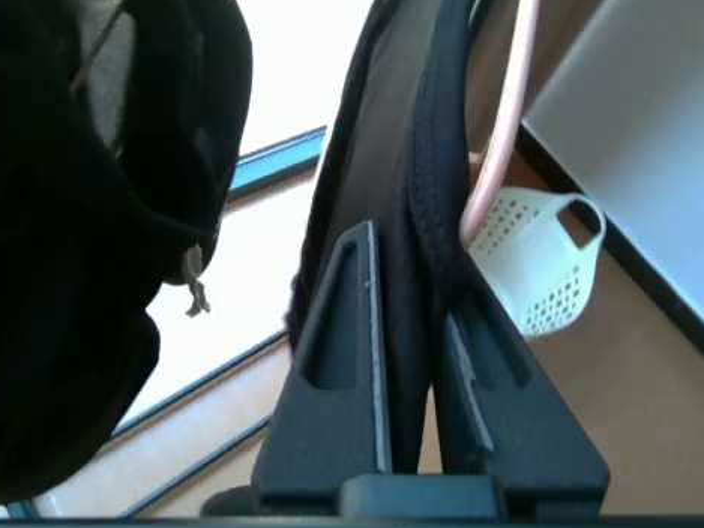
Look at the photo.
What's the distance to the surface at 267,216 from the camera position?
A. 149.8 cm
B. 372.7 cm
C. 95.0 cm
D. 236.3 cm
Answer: A
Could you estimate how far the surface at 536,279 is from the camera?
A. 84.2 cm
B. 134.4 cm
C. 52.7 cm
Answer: B
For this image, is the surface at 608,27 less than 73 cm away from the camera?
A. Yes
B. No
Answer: B
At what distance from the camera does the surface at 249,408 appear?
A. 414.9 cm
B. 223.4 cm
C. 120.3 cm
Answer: C
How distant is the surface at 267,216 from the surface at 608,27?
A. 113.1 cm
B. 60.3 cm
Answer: A
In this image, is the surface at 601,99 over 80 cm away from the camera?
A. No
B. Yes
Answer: B
